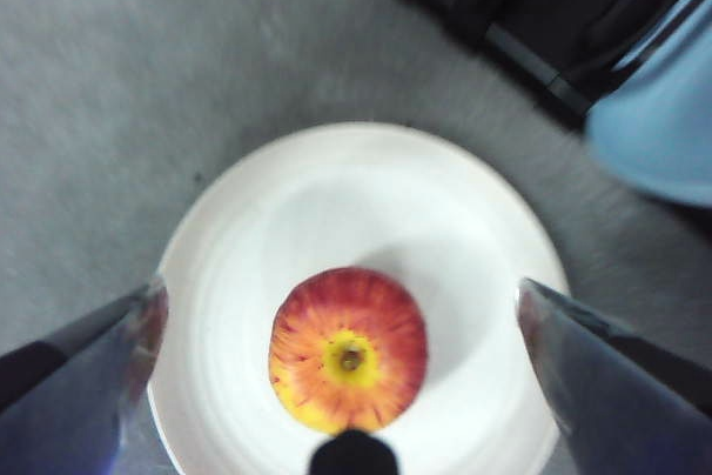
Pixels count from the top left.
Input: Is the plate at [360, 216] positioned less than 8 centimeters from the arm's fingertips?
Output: No
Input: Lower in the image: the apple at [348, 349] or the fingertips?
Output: The apple at [348, 349]
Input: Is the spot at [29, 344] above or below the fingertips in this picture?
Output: Below
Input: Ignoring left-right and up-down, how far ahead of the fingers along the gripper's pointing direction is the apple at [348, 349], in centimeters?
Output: 5.6 centimeters
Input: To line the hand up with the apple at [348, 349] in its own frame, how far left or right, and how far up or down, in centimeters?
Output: Right 0.1 centimeters and down 6.1 centimeters
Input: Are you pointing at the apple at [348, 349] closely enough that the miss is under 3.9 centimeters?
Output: No
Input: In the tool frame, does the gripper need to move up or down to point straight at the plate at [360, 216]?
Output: Down
